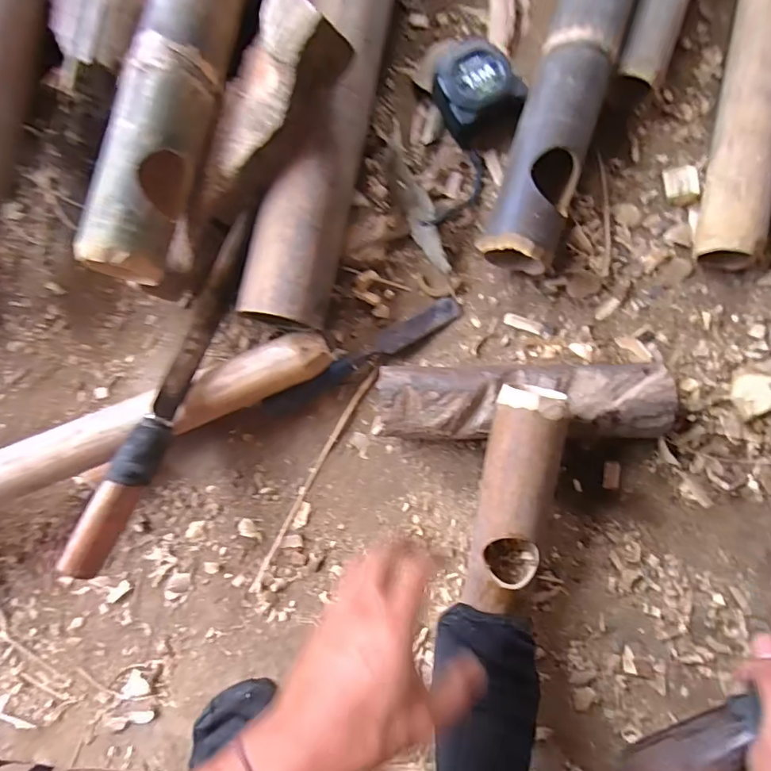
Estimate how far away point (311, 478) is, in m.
0.515
